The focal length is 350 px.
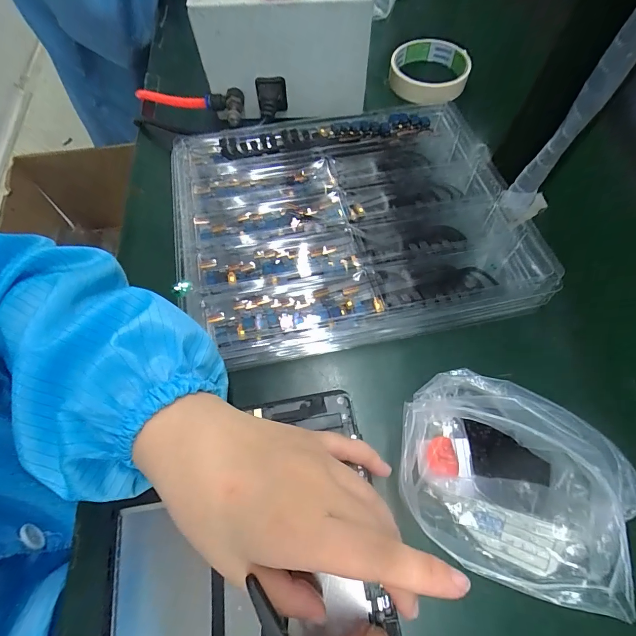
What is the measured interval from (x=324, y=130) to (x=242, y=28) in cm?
11.5

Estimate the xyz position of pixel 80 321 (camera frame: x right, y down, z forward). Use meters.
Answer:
(-0.127, 0.002, 0.189)

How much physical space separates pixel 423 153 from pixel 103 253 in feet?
0.954

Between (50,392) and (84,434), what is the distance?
0.105 ft

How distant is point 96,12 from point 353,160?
1.553ft

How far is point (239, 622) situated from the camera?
18.6 centimetres

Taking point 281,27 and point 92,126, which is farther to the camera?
point 92,126

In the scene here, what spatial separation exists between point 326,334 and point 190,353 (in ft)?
0.333

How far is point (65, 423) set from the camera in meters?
0.172

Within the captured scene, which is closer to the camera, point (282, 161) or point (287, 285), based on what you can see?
point (287, 285)

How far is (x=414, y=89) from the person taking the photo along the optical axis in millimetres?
393

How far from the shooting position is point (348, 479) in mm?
182

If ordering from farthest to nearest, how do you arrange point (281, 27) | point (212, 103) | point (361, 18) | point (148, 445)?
point (212, 103) > point (281, 27) > point (361, 18) > point (148, 445)

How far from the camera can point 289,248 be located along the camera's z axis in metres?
0.286

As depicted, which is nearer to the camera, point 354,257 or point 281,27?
point 354,257

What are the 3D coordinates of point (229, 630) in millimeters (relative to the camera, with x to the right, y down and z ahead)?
(-47, 164, 185)

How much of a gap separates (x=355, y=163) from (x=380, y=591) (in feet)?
1.031

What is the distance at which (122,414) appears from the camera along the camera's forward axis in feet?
0.571

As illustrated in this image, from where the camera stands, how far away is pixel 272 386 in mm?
271

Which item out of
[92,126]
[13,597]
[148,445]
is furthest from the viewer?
[92,126]

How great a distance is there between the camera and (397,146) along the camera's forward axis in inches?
13.14

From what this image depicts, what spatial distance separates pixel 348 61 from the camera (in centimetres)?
36.3

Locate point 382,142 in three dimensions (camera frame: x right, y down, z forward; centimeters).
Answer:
(6.1, -16.5, 33.2)
